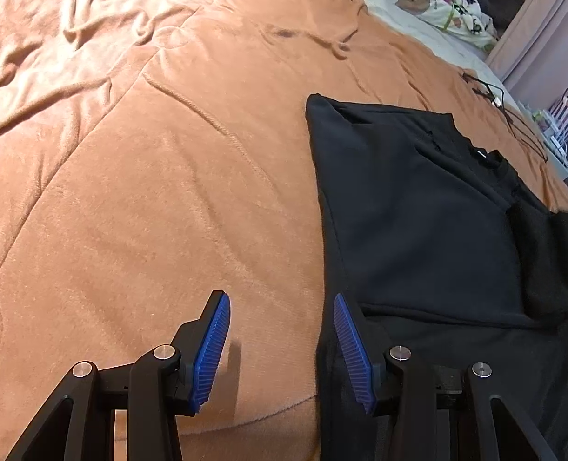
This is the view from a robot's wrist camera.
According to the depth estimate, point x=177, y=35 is 0.290 m from the camera.
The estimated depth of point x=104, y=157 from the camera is 0.192 m.
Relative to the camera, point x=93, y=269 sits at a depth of 0.151 m.
